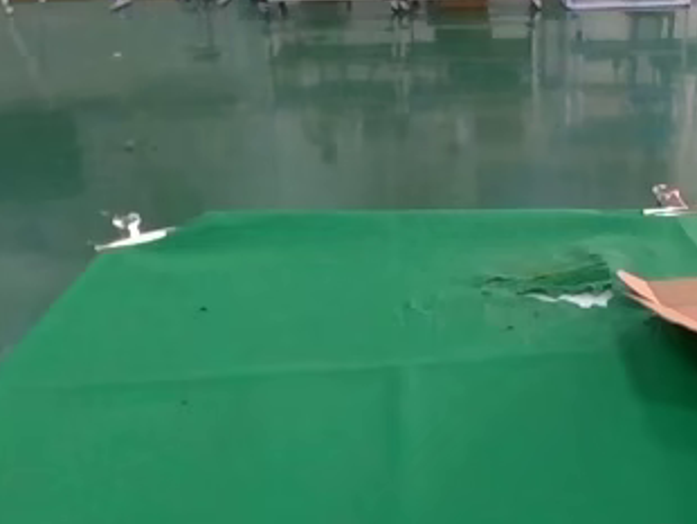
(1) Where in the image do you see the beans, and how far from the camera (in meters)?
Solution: No beans in view
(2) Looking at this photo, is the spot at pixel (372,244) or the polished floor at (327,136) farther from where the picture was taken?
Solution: polished floor at (327,136)
